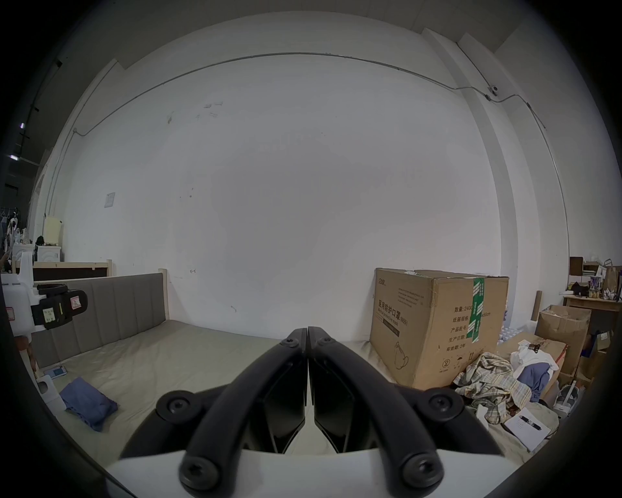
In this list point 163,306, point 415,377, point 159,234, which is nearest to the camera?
point 415,377

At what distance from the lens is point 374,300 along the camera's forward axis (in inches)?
45.17

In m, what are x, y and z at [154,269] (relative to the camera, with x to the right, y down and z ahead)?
(-1.267, 0.164, 1.134)

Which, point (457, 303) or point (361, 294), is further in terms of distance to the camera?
point (361, 294)

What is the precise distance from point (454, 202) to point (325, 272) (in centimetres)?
119.1

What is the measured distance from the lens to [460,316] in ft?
1.747

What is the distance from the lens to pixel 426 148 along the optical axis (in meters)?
1.189

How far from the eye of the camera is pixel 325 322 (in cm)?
114.3

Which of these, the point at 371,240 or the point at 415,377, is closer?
the point at 415,377

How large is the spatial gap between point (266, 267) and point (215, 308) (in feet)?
1.583

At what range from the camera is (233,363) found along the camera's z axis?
737 millimetres

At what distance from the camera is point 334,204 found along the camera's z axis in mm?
1171

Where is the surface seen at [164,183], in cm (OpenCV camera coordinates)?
(-124.1, -56.3, 116.6)

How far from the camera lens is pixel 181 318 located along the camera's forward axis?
44.05 inches

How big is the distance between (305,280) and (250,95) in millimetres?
1650

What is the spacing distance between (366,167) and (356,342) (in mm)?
1205

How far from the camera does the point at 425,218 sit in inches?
46.05

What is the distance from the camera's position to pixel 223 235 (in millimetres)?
1157

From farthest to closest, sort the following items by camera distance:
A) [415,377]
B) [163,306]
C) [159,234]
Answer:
[159,234] > [163,306] > [415,377]

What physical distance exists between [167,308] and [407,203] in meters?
1.973

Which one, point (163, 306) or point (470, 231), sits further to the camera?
point (470, 231)

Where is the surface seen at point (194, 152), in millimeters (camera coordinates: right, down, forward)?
(-957, -794, 1179)

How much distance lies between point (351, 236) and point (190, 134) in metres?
1.623
